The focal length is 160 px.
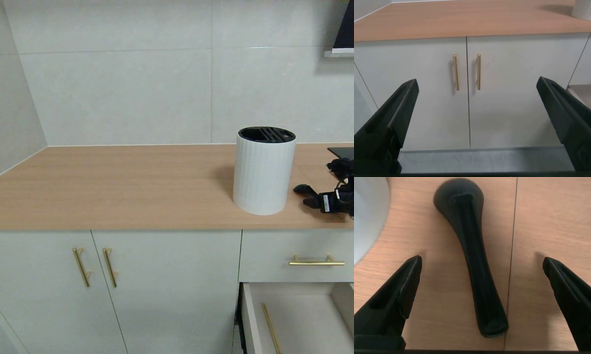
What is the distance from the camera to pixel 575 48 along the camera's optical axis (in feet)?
1.837

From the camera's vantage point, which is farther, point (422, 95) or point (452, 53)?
point (422, 95)

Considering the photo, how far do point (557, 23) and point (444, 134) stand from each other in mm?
701

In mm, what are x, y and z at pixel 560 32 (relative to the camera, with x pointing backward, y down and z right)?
(-513, -176, 275)

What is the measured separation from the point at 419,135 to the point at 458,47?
1.764 ft

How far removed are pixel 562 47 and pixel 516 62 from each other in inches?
6.19

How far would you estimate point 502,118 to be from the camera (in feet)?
2.532

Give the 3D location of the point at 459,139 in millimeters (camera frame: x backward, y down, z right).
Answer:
(-870, 279, -72)

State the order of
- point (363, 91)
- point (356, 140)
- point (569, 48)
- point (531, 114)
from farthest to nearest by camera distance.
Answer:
point (531, 114) > point (363, 91) > point (569, 48) > point (356, 140)

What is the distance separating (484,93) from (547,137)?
49.1 centimetres

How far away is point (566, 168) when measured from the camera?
3.075ft

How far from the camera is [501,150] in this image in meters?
1.022

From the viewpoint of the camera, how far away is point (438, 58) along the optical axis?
1.831 ft

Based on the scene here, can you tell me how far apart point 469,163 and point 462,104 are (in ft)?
1.516

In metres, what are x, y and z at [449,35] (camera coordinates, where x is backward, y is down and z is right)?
(-0.502, -0.166, -0.072)

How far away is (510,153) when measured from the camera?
1.008 meters

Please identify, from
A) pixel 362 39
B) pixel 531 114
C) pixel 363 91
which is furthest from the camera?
pixel 531 114

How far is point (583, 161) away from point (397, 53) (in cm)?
57.5

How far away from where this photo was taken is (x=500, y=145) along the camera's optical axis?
3.027 feet

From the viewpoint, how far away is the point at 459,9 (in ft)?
2.512

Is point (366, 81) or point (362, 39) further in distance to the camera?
point (366, 81)

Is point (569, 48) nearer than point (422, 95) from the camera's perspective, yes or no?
Yes

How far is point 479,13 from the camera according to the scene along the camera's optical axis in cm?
70.3
